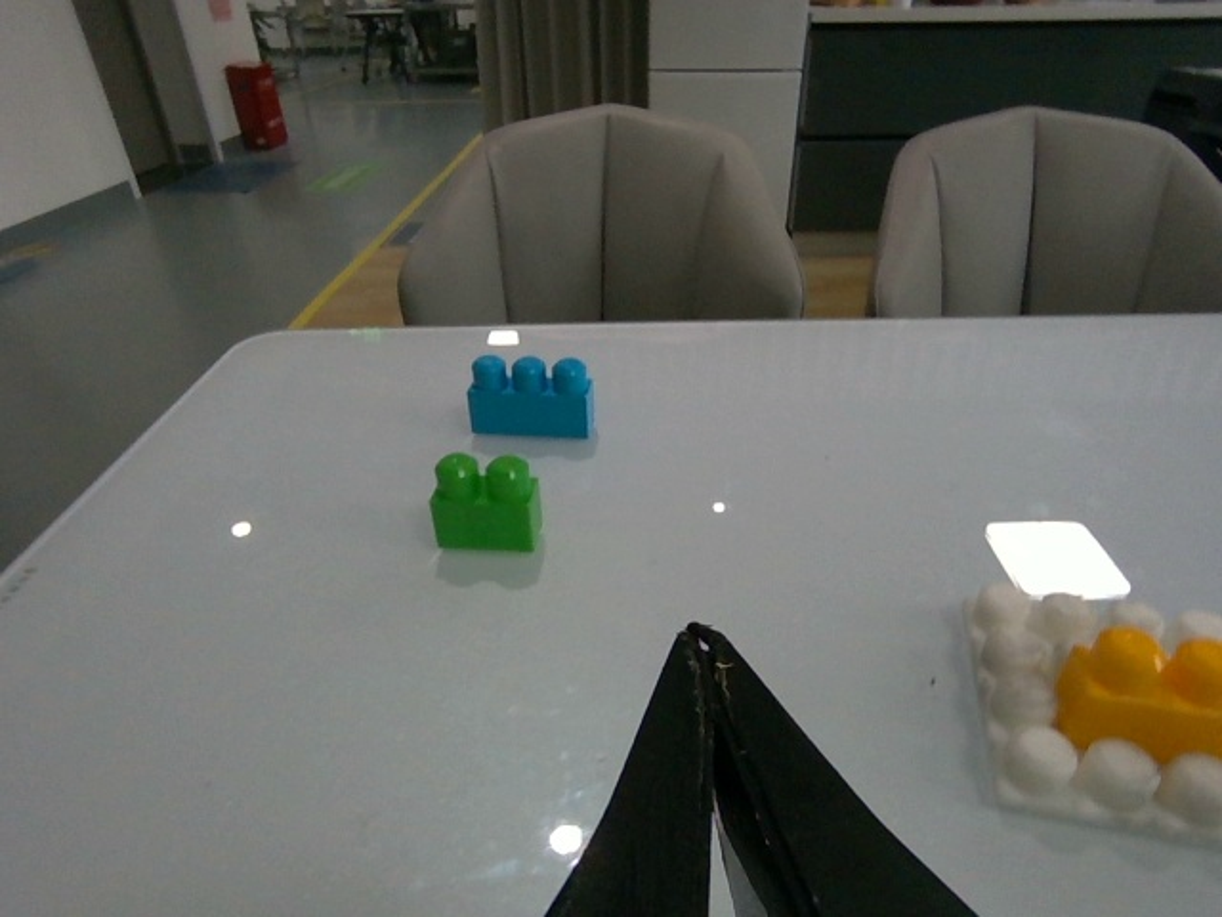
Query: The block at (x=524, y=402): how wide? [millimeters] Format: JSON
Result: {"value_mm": 61}
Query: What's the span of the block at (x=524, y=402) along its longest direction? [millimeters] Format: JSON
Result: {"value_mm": 98}
